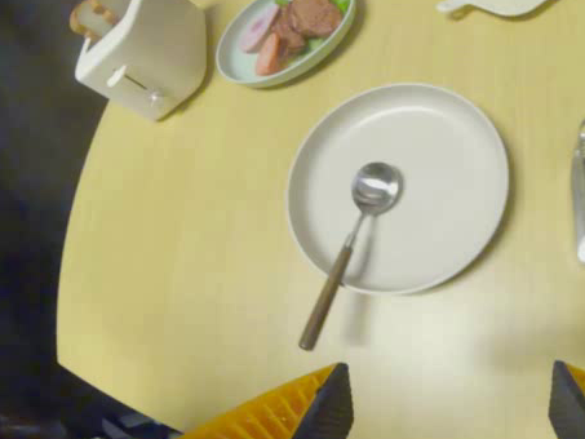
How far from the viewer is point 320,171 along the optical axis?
419 mm

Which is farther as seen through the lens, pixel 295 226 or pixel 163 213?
pixel 163 213

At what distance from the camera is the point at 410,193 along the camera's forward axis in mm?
368

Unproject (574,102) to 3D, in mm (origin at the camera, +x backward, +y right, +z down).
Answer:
(-311, 248, -128)

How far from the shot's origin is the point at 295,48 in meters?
0.485

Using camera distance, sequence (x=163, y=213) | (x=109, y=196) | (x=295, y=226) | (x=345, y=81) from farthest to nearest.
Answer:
(x=109, y=196), (x=163, y=213), (x=345, y=81), (x=295, y=226)

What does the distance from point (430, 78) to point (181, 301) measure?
38.7cm

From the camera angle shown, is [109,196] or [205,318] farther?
[109,196]

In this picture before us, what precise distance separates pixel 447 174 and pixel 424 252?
82mm

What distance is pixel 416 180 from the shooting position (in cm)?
36.7

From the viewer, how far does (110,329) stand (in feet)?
1.748

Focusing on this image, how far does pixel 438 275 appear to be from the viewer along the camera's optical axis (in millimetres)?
320

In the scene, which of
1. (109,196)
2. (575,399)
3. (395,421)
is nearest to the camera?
(575,399)

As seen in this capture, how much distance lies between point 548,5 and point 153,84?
498mm

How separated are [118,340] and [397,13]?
592mm

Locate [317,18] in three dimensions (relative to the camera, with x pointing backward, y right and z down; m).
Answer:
(-0.477, 0.009, -0.282)

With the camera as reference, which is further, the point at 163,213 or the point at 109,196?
the point at 109,196

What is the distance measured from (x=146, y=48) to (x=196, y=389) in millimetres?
455

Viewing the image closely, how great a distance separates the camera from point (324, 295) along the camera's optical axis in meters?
0.330

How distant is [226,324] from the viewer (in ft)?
1.401

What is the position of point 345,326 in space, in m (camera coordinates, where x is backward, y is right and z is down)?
(-0.365, 0.043, 0.108)

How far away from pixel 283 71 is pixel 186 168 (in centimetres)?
18.0

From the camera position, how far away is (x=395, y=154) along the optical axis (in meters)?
0.385
